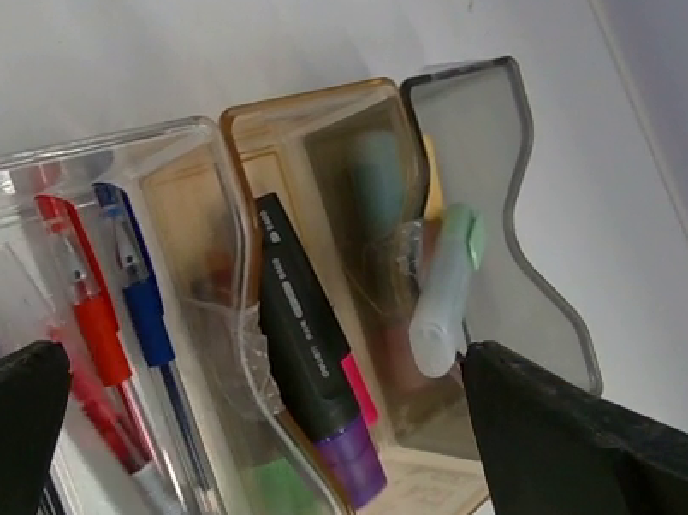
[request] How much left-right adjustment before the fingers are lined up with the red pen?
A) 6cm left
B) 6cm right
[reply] A) 6cm left
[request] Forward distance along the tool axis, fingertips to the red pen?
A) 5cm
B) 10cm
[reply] A) 5cm
